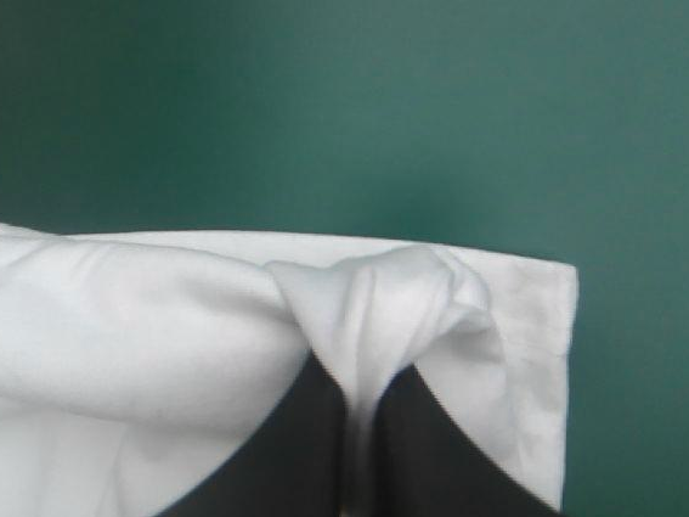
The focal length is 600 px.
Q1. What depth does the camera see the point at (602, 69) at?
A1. 16.2 cm

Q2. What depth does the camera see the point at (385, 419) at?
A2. 9.0 cm

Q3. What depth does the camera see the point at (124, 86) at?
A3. 18.1 cm

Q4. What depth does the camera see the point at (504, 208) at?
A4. 16.7 cm

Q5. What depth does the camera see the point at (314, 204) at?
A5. 17.4 cm

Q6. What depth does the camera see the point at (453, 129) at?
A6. 16.8 cm

